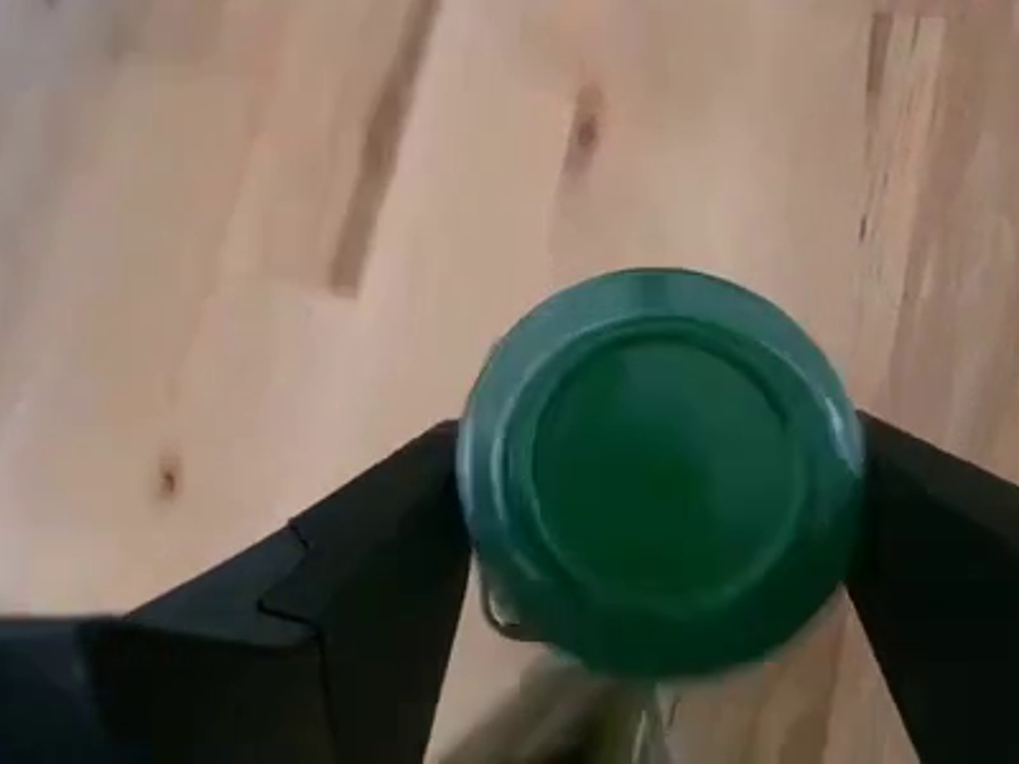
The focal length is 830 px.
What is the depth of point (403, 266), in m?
0.218
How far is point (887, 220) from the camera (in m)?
0.197
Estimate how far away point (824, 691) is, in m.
0.178
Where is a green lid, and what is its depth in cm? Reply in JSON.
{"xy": [658, 434], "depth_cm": 9.0}
